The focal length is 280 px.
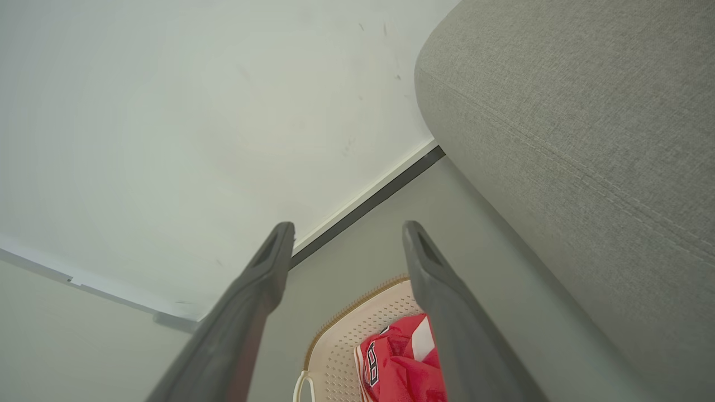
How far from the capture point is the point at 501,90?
252 mm

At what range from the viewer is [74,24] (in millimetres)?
434

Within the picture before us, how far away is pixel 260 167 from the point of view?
671 millimetres

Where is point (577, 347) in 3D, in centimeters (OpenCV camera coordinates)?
(31.2, 17.9, 36.8)

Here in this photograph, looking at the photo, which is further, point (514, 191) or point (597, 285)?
point (514, 191)

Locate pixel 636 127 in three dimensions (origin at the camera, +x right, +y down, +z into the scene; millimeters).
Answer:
(170, -57, 154)

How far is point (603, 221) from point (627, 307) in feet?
0.209

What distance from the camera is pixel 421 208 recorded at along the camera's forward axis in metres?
0.690

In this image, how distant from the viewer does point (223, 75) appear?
1.742 feet

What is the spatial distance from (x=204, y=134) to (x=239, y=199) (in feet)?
0.610

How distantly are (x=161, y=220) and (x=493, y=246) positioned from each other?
0.833 m

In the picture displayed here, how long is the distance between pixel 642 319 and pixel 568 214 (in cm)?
8.4

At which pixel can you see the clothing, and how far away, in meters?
(399,363), 0.409 meters

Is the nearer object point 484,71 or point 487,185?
point 484,71

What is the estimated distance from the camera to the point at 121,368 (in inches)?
28.93

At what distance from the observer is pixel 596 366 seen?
13.56 inches

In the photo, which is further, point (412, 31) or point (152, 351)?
point (152, 351)

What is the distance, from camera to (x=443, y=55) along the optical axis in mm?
352
